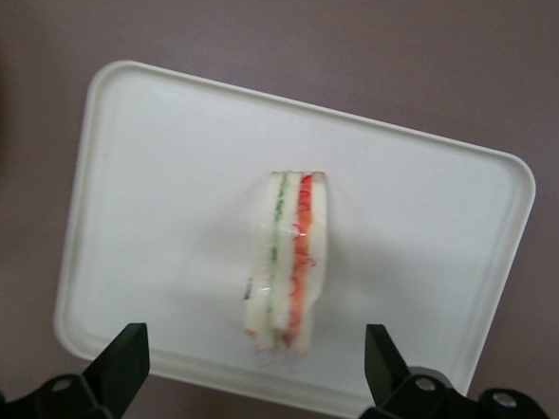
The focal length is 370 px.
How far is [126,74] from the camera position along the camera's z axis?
31.0 cm

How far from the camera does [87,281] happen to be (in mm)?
338

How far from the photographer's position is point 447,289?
1.065ft

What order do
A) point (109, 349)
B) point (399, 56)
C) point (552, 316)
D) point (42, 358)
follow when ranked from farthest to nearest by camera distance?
point (42, 358) → point (552, 316) → point (399, 56) → point (109, 349)

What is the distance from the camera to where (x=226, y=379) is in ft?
1.137

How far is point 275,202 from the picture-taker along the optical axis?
29.3 cm

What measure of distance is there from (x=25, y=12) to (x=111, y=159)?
136 mm

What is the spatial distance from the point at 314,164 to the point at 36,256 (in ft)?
0.872

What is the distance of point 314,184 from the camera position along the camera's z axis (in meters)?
0.298

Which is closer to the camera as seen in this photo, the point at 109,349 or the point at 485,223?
the point at 109,349

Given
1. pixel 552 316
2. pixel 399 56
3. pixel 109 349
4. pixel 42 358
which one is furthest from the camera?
pixel 42 358

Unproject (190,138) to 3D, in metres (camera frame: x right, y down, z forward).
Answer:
(-0.076, -0.060, 0.316)

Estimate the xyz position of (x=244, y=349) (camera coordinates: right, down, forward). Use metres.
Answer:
(-0.032, 0.130, 0.342)

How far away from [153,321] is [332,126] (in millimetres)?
240

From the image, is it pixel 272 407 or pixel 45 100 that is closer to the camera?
pixel 45 100

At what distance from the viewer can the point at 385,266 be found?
0.324 m

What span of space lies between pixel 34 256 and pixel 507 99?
436mm

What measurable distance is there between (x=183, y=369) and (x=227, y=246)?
12.7 centimetres

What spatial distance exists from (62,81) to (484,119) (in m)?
0.358

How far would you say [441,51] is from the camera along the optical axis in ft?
0.975

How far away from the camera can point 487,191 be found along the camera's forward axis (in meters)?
0.311

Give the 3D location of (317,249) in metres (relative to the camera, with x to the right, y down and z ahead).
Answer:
(0.028, 0.029, 0.267)
